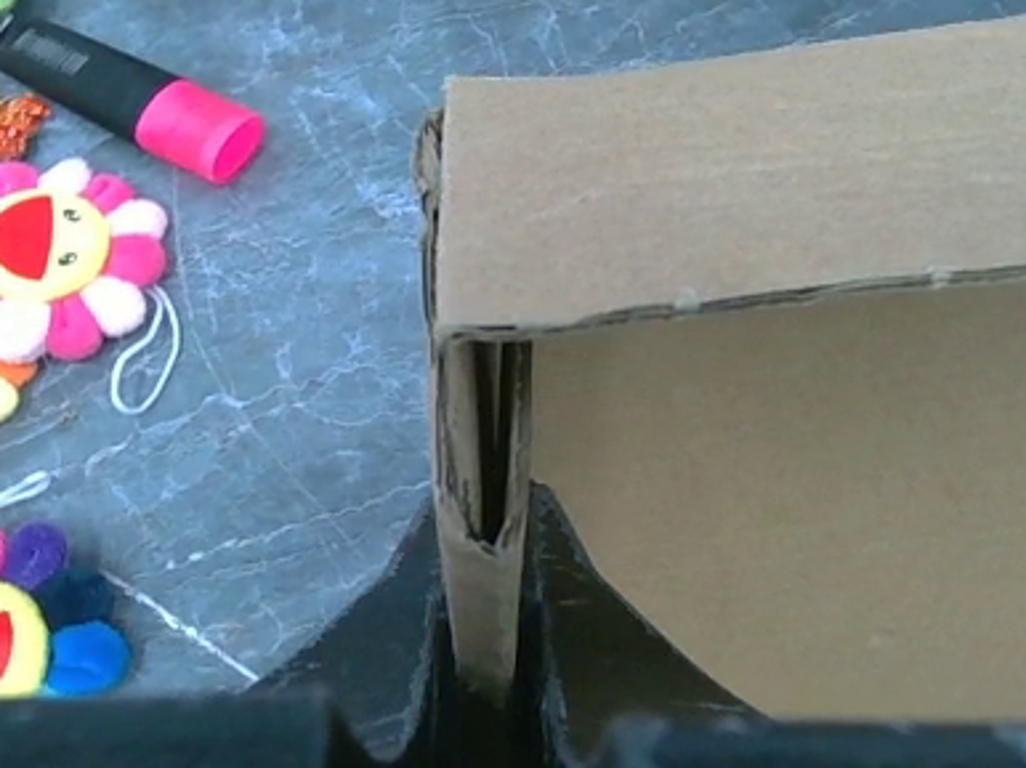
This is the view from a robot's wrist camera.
The pink marker at (195, 128) is roughly 26 millimeters across.
Between the pink marker at (195, 128) and the paper box at (910, 354), the object deeper in the scene is the pink marker.
